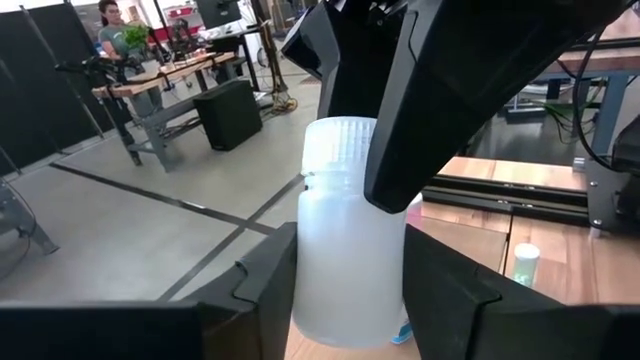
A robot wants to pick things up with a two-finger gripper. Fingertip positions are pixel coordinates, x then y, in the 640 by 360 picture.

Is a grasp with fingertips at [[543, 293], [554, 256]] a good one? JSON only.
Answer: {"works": false, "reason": "slips"}

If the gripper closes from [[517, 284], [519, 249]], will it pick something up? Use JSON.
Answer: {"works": true}

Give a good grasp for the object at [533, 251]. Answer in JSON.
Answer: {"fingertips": [[500, 263], [550, 275]]}

